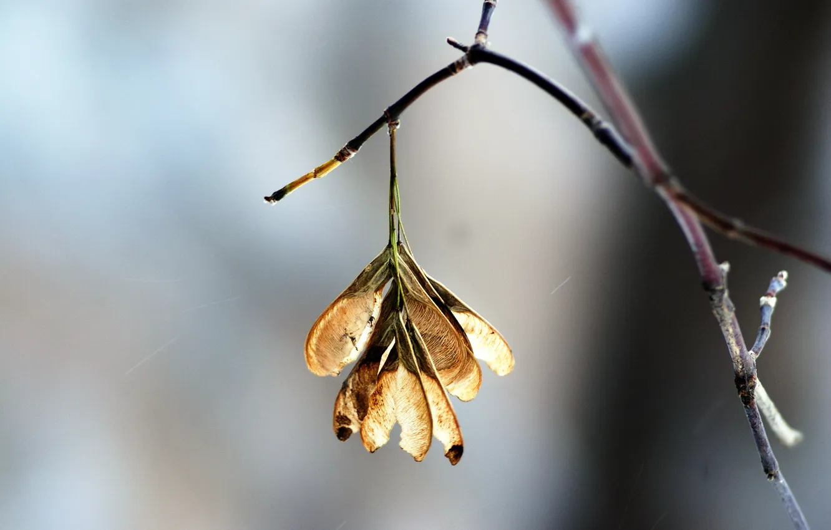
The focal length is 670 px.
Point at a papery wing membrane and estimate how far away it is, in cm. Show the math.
Position in the image: (442, 340)
Opposite edges: (399, 264), (473, 396)
Size in pixels = √((473 − 399)² + (396 − 264)²) = 151 px
Real size ≈ 3.0 cm
Depth = focal length × real size ÷ size in pixels = 670 × 3.0 ÷ 151 = 13.3 cm
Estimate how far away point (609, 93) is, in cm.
9.4
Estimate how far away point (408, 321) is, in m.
0.132
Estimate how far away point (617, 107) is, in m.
0.095
